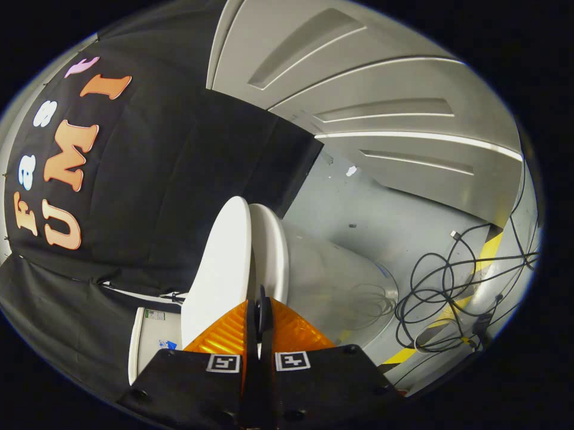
Looking through the camera, the point at (194,361) is about 0.05 m away.
The point at (189,116) and the point at (183,205) sit about 0.55 m from each other.
The camera's distance to the point at (189,116) comes out to 0.74 m.
In this image, the depth of the point at (382,195) is roughly 0.60 m.
The point at (200,119) has a depth from the camera of 0.77 m.
The point at (389,178) and the point at (200,119) sit about 0.85 m from each other.
